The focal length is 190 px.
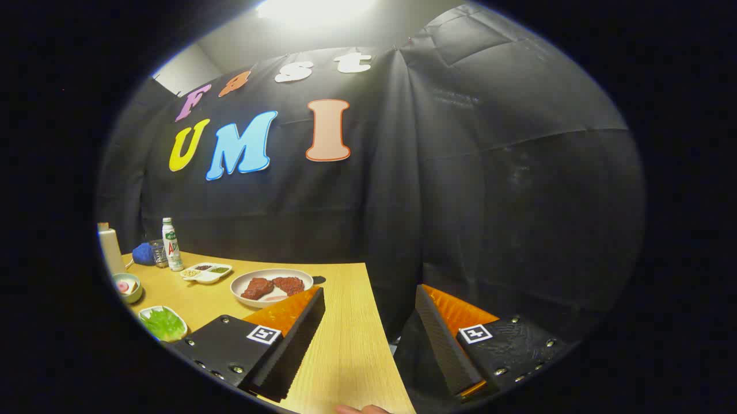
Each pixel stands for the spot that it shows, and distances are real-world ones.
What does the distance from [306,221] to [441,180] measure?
46.7 centimetres

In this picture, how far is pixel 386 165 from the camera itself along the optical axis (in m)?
0.608

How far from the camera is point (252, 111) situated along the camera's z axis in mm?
548

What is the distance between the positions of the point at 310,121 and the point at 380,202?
1.396 feet

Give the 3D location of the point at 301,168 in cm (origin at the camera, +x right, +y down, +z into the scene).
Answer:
(-24.4, -18.1, 59.3)

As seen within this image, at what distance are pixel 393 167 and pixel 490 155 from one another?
0.345 meters

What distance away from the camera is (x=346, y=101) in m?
0.584

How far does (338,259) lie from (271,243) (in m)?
0.247

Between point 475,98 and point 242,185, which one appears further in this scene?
point 242,185

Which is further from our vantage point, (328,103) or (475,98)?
(328,103)

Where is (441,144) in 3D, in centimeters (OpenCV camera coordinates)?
(22.7, -27.0, 55.9)

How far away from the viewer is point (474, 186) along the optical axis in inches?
21.18

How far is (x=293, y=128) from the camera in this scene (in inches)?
22.73

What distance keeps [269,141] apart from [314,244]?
18.31 inches

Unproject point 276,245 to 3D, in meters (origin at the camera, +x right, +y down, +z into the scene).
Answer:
(-0.341, 0.126, 0.589)

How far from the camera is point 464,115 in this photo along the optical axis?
0.498 metres

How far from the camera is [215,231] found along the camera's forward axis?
1.816 ft

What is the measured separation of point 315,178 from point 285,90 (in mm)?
492

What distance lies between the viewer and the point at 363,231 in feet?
2.116

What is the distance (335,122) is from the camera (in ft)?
1.946
